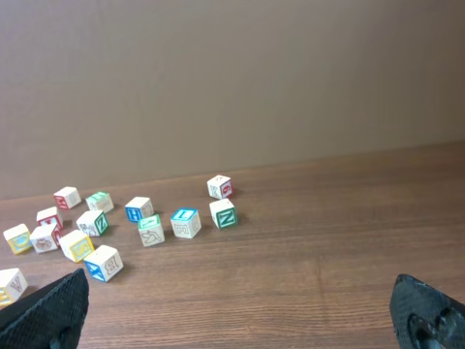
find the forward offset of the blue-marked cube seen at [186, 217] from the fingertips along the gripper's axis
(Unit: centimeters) It's 30.3 cm.
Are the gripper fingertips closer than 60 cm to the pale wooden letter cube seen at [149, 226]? yes
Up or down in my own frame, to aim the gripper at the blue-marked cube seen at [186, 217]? For pointing at the blue-marked cube seen at [186, 217], the required vertical shift in the gripper's frame is down.
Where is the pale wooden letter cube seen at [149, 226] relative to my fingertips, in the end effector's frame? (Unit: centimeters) Shift 12.9 cm left, 17.9 cm down and 29.6 cm forward.
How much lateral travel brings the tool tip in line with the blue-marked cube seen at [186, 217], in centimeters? Should be 7.7 cm left.
